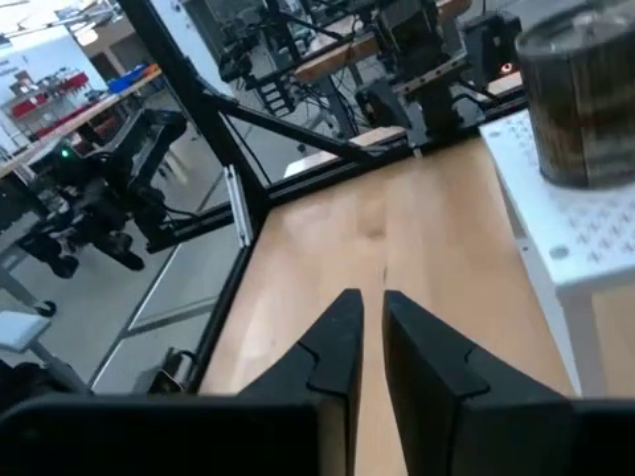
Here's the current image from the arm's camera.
From the lens, the surface at 203,93 is about 27.6 inches away.
The surface at 94,90 has a depth from the camera of 189.5 inches.
Weighing the surface at 138,308 against the surface at 550,269 for camera distance, the nearer is the surface at 550,269.
The camera's distance to the surface at 394,138 comes out to 29.8 inches.
From the camera's viewpoint, the farther of the surface at 7,298 and the surface at 621,345 is the surface at 7,298.
